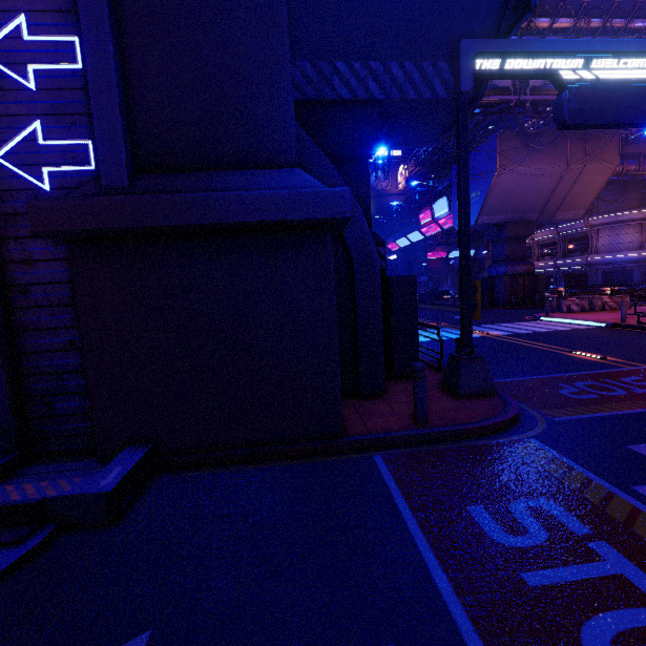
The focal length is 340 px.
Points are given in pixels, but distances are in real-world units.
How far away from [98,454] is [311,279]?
4311mm

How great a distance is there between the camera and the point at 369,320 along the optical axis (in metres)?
7.35

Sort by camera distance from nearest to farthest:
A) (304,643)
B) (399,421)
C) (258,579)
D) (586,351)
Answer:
(304,643) < (258,579) < (399,421) < (586,351)

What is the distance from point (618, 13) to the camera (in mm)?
21309

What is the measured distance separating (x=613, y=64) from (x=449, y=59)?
3.38 m

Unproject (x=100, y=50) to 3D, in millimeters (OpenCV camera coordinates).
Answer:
(-3202, -3908, 4882)

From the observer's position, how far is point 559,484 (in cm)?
424

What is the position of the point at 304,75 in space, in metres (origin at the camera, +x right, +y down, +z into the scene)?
(-0.45, -5.89, 8.06)

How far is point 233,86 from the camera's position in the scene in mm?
5354

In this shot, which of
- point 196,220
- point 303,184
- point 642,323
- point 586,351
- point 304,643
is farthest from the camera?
point 642,323

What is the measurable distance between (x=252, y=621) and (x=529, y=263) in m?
34.5

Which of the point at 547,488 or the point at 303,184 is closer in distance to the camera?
the point at 547,488

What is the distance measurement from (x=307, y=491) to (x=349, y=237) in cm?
492

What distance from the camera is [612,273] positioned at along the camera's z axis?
40239 millimetres

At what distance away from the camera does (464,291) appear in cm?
729

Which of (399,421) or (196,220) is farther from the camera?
(399,421)

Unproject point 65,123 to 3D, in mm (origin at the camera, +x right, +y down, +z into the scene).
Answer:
(-3894, -3016, 5127)

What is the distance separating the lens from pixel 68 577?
129 inches

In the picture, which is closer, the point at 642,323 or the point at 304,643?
the point at 304,643

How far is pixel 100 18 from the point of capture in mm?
4848

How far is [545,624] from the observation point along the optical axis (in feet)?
8.32

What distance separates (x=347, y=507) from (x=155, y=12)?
760 centimetres

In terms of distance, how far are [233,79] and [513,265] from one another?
30.9 metres
